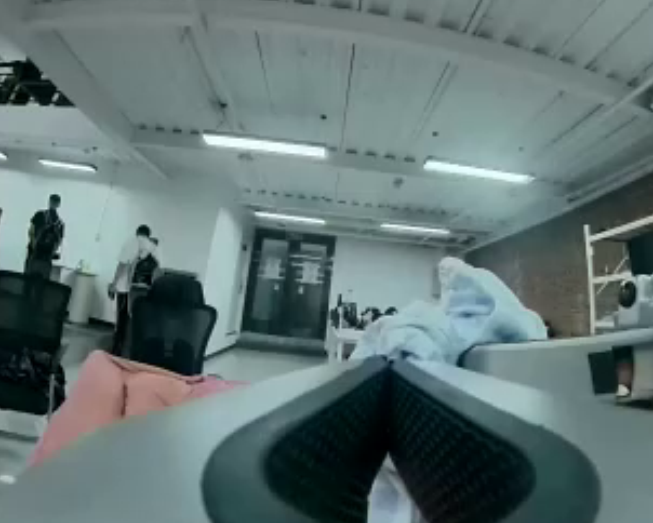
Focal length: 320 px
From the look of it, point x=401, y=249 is 5.2 m from the camera.
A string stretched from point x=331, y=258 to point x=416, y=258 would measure 1.4 m.
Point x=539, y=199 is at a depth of 4.0 m.
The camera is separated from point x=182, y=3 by 1.8 m.
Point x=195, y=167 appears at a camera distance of 4.9 m.
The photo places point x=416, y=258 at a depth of 5.1 m.
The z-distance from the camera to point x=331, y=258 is 5.3 m.
